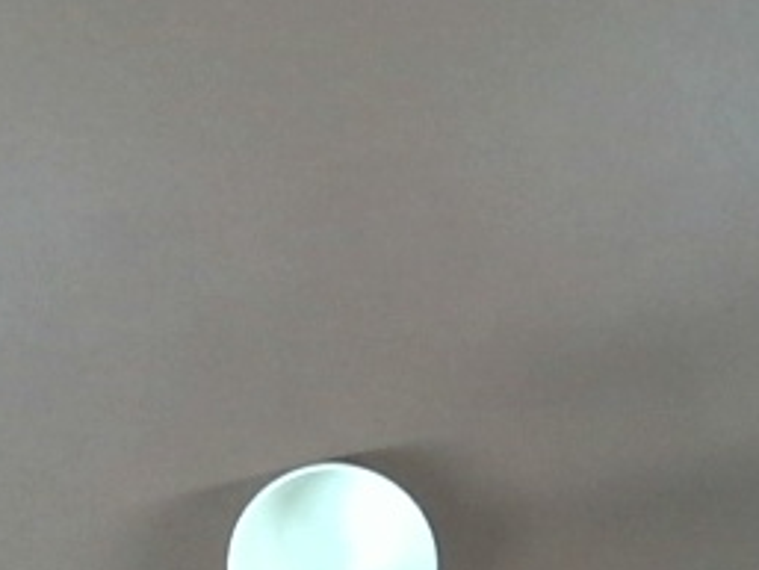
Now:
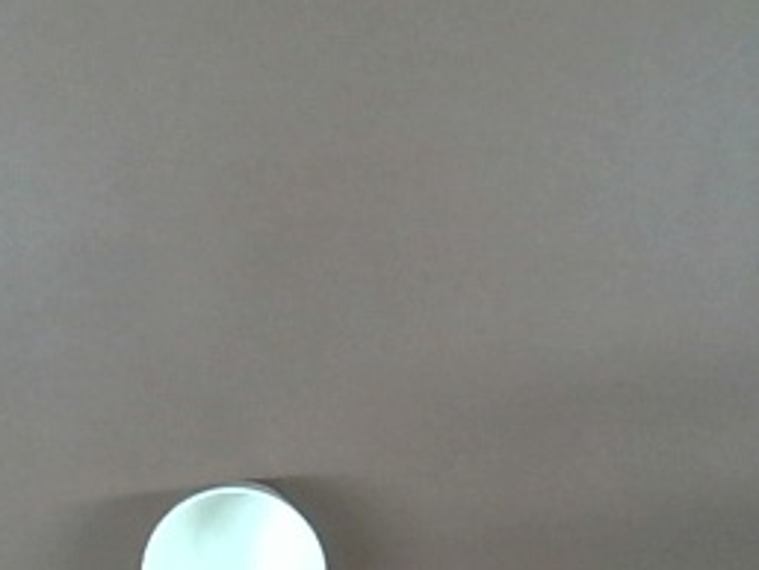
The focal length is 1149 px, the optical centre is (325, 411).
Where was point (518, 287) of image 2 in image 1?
[605, 213]
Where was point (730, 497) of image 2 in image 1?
out of view
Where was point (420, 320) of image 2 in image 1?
[501, 261]
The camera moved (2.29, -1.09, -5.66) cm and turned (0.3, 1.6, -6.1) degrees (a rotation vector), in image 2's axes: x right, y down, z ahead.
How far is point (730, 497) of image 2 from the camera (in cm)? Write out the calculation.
Same point in image 1: out of view, so can't triangulate
Estimated depth ≈ 57.3 cm
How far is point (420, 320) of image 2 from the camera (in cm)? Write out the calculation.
Same point in image 1: (501, 261)
Lens distortion: small
With the camera's turn undone = (501, 261) rotated by (-0.3, -1.6, 6.1) degrees = (483, 285)
Parallax in x = 483 - 420 = 63 px
Pixels from centre = 483 - 325 = 158 px
Depth = (focal length × move right - pixels from centre × move ahead) / parallax = (1149 × 2.29 - 158 × (-5.66)) / 63 = (2631.21 - (-894.28)) / 63 = 3525.49 / 63 = 56.0 cm
